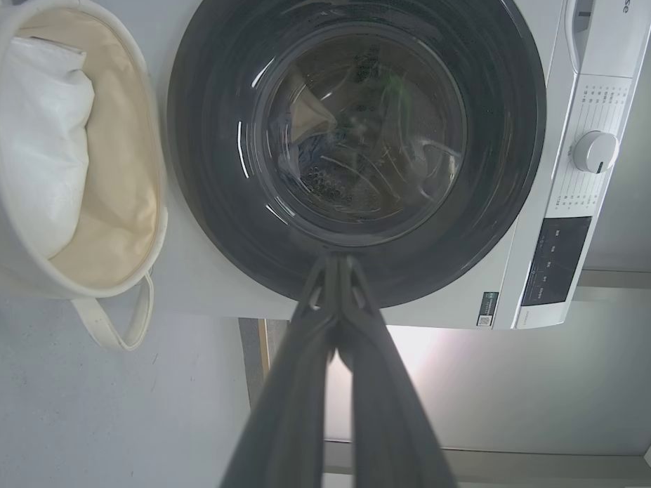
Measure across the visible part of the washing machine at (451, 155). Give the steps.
Physical span ≈ 60.7 cm
Edge pixels: (168, 155), (617, 155)
Apparent span = 617 - 168 = 449 px
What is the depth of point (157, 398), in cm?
89.8
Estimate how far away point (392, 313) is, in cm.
56.0
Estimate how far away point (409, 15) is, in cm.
41.4
